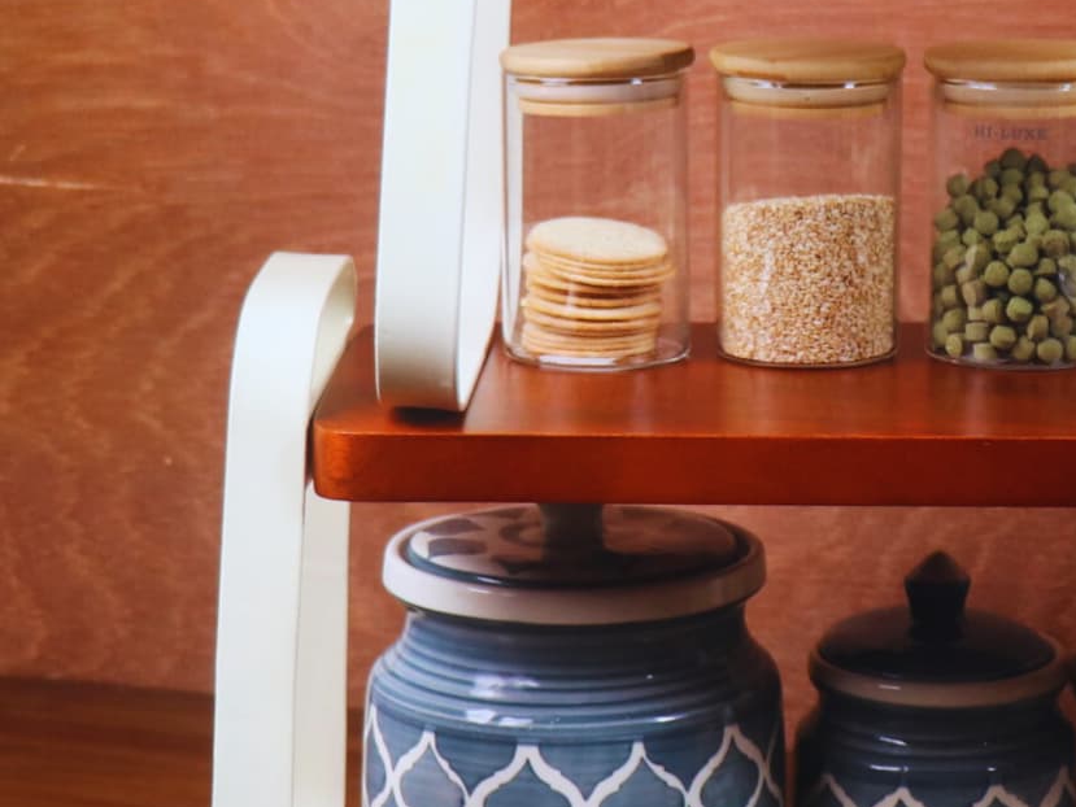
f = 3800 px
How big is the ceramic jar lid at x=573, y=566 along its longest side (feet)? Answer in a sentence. The real-world length of the ceramic jar lid at x=573, y=566 comes to approximately 0.4 ft.
